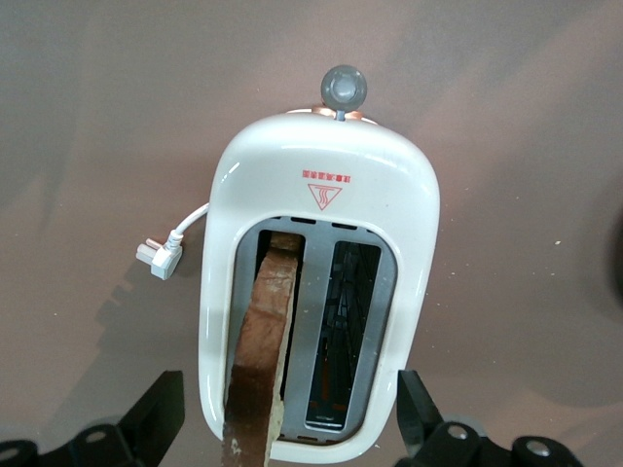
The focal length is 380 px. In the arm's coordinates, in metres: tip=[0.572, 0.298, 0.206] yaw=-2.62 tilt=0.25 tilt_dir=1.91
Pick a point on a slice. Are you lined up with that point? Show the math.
Slice: at (254, 408)
Going straight down, the gripper lands at: (301, 311)
Offset right in the picture ~ -0.013 m
Offset up in the picture ~ 0.000 m
Picture right, in the arm's axes = (cos(yaw), sin(yaw)) = (cos(-2.62), sin(-2.62)) = (-0.867, -0.498)
Picture up, in the arm's axes = (-sin(yaw), cos(yaw)) = (0.498, -0.867)
Move = offset right * picture right + offset up * picture up = -0.013 * (-0.867, -0.498) + 0.000 * (0.498, -0.867) = (0.011, 0.006) m
New position = tip + move = (0.572, 0.298) + (0.011, 0.006) = (0.583, 0.304) m
Distance to move = sqrt(0.011**2 + 0.006**2) = 0.013 m
Lined up (within 0.02 m)? 0.013 < 0.02, so yes
